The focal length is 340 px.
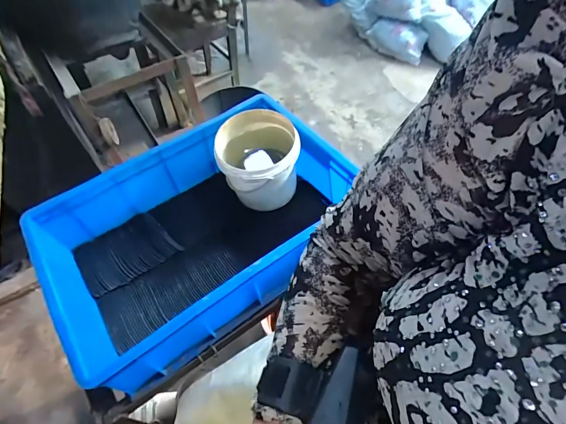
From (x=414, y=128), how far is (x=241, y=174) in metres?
0.437

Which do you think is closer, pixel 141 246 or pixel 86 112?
pixel 141 246

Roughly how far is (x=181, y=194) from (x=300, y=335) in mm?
577

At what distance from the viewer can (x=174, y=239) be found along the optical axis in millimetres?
702

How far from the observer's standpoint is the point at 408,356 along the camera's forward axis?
0.179m

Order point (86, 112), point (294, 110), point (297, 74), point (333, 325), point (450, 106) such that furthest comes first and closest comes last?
point (297, 74) > point (294, 110) > point (86, 112) > point (333, 325) > point (450, 106)

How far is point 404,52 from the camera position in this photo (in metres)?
2.371

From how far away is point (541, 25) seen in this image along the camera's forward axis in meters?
0.138

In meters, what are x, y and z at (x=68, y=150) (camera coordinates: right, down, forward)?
(-0.729, -0.210, 1.165)

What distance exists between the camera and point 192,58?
2.195 m

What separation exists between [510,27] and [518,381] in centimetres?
14.9

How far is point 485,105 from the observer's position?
0.502 feet

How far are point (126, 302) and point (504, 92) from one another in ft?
2.164

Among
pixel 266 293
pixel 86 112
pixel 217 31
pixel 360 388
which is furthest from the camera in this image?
pixel 217 31

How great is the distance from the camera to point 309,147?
2.260 feet

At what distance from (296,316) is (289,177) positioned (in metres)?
0.436

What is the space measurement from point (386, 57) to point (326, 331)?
2.532 m

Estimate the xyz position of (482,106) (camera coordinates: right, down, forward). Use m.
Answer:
(0.089, -0.048, 0.154)

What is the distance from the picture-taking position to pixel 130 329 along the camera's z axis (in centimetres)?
59.8

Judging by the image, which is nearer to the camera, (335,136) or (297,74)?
(335,136)

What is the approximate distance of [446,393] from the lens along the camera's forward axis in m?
0.158

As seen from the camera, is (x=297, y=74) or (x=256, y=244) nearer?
(x=256, y=244)

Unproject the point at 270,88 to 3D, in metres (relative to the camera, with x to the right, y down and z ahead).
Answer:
(-0.076, -0.744, 2.069)
